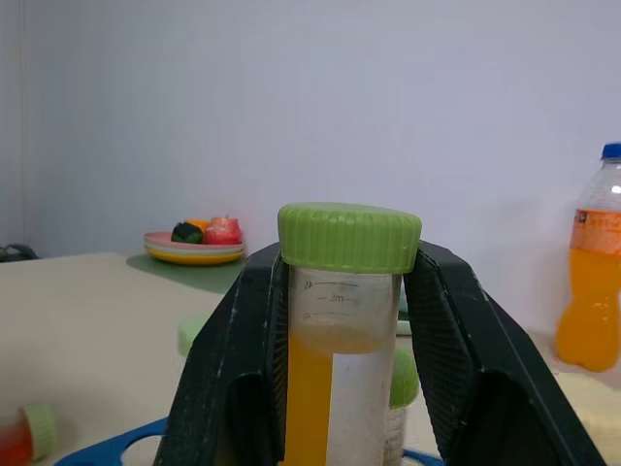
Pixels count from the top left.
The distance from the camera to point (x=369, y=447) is 95 mm.
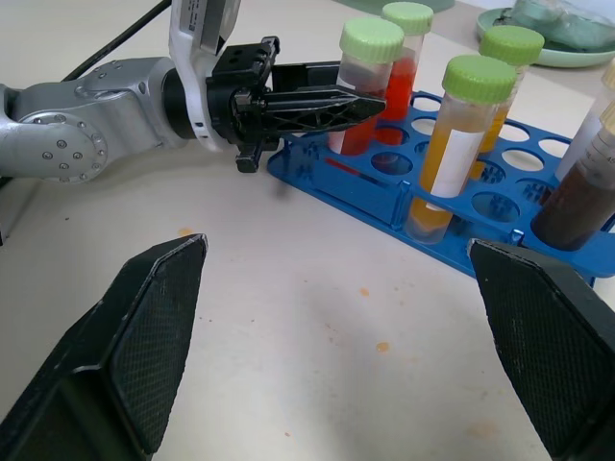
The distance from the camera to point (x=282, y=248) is 257 mm.
